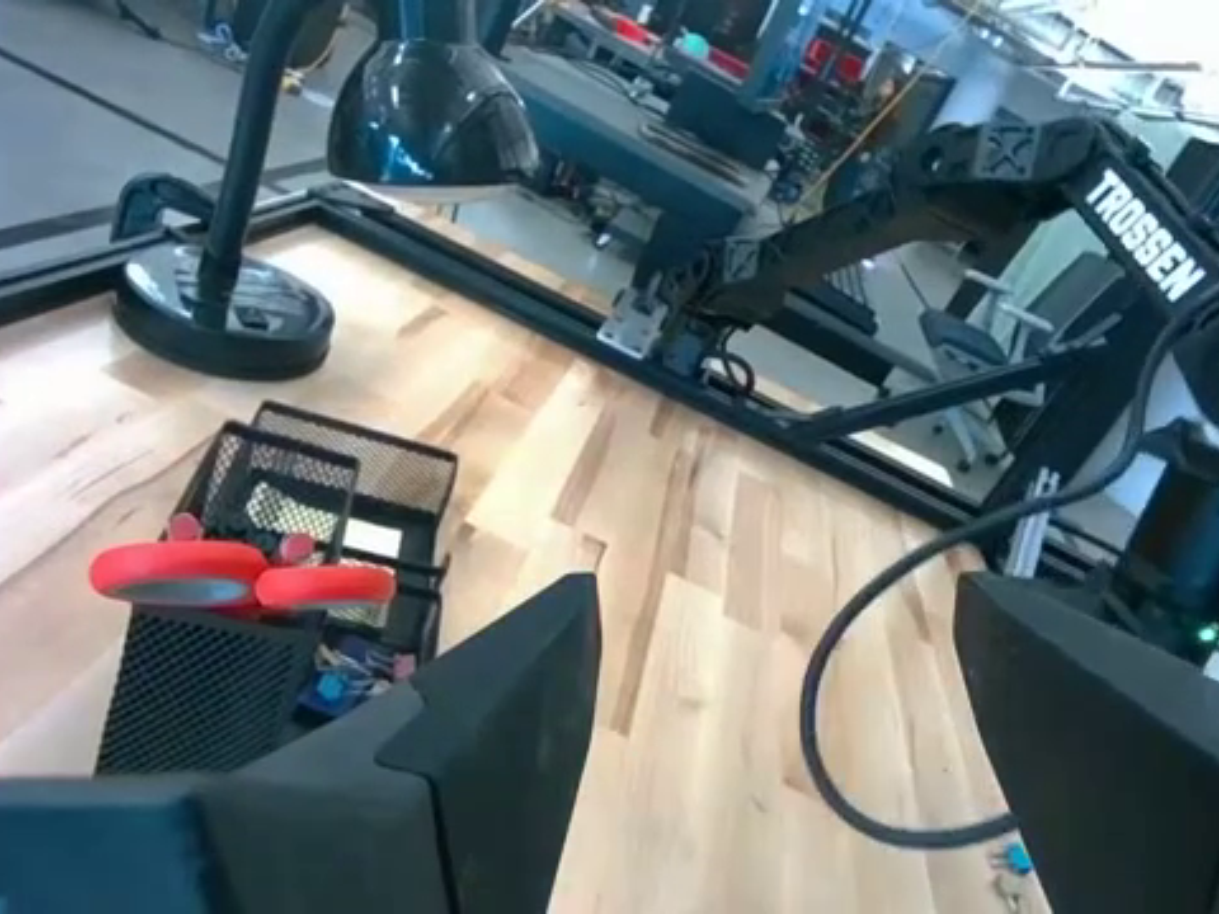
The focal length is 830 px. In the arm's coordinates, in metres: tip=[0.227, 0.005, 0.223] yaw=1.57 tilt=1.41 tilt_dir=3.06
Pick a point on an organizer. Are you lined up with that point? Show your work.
Organizer: at (196, 686)
Going straight down, the gripper lands: below the image
Gap right in the image ~ -0.102 m
Gap up in the image ~ 0.105 m
Image right, in the arm's axes = (cos(yaw), sin(yaw)) = (cos(1.57), sin(1.57)) = (0.001, 1.000)
Image up, in the arm's axes = (-sin(yaw), cos(yaw)) = (-1.000, 0.001)
Move = gap right * image right + gap up * image up = -0.102 * (0.001, 1.000) + 0.105 * (-1.000, 0.001) = (-0.105, -0.102) m
Goal = tip + move = (0.227, 0.005) + (-0.105, -0.102) = (0.122, -0.097) m
Distance to move = sqrt((-0.105)**2 + (-0.102)**2) = 0.146 m
Lined up (within 0.02 m)? 0.146 >= 0.02, so no
